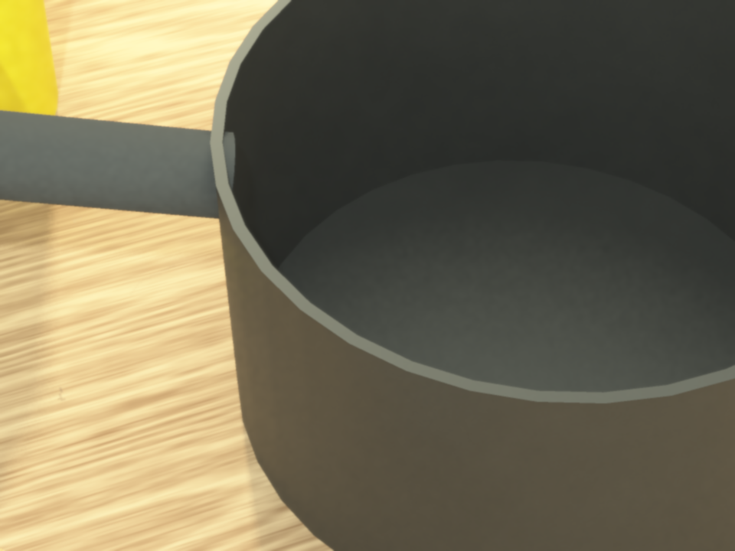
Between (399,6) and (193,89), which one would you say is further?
(193,89)

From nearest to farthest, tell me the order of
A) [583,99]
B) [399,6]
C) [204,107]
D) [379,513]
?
1. [379,513]
2. [399,6]
3. [583,99]
4. [204,107]

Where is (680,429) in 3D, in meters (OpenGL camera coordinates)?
(0.070, -0.035, -0.421)

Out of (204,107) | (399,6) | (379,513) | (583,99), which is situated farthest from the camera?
(204,107)

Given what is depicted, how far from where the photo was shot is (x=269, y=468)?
1.648ft

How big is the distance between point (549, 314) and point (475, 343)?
0.081 ft

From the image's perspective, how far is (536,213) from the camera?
0.569 metres

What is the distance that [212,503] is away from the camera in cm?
50.3

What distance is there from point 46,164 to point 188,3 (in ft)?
0.657

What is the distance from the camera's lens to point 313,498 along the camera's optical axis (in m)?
0.482

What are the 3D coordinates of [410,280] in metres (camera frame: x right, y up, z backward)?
(0.013, -0.001, -0.551)

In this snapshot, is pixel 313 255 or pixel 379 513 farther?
pixel 313 255

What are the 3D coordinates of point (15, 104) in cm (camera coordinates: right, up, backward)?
(-10.7, 5.2, -57.1)

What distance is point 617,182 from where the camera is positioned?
1.896ft

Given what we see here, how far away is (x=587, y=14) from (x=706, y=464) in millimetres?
157

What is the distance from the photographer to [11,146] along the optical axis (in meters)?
0.447

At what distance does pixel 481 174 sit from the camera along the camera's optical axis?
580 millimetres

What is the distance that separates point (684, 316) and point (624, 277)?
2.2 centimetres

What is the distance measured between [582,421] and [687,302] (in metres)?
0.143

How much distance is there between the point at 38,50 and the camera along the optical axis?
1.881 ft

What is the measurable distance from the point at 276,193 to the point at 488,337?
0.073m

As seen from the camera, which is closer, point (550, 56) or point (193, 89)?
point (550, 56)

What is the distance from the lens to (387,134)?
0.561 m
